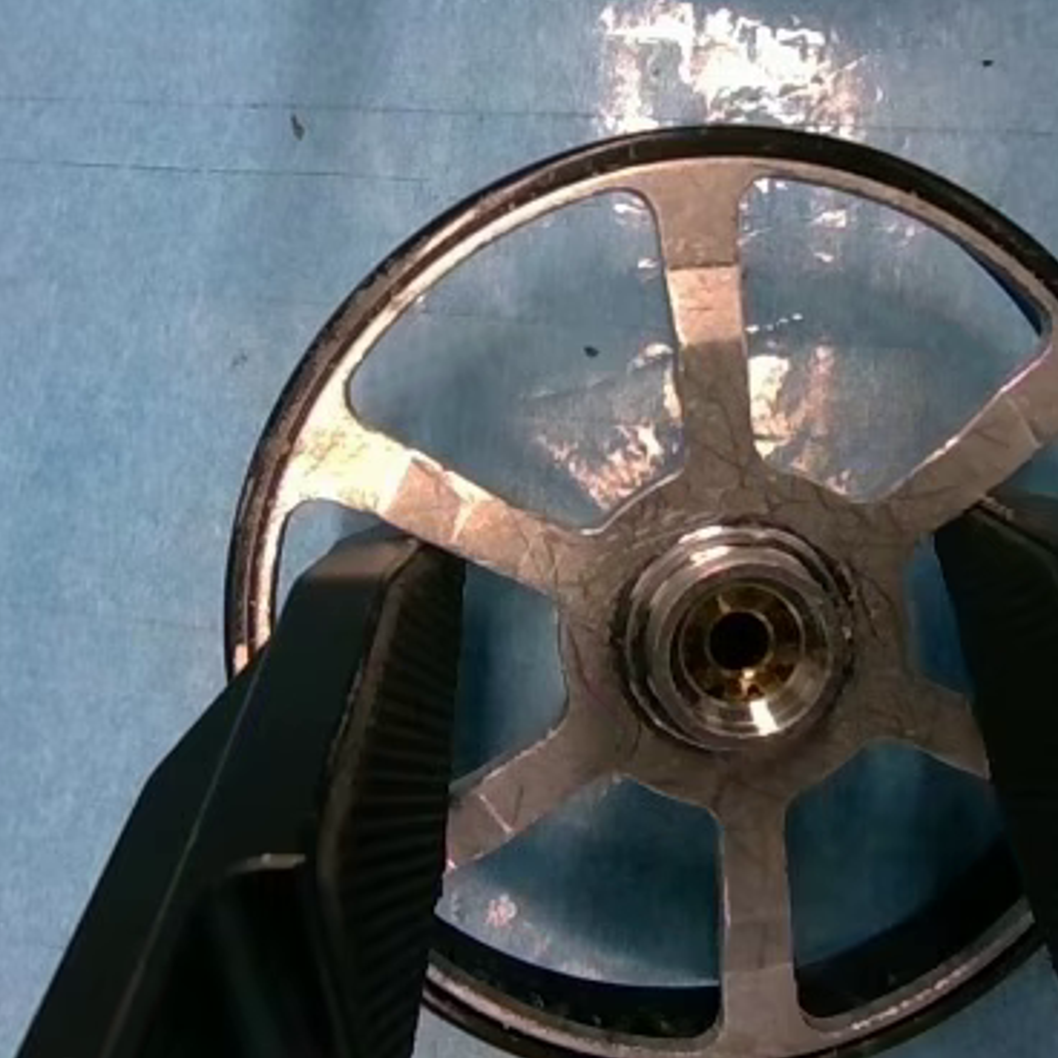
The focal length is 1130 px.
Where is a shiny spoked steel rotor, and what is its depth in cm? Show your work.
Position in the image: (737, 628)
Opposite edges: (268, 423), (969, 713)
Size in pixels = sqrt((969 - 268)^2 + (713 - 423)^2) = 759 px
Physical size: about 6.7 cm
Depth = focal length * physical size / size in pixels = 1130 * 6.7 / 759 = 10.0 cm
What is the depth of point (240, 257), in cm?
13.5
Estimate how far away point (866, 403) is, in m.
0.121
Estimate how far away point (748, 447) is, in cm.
10.0
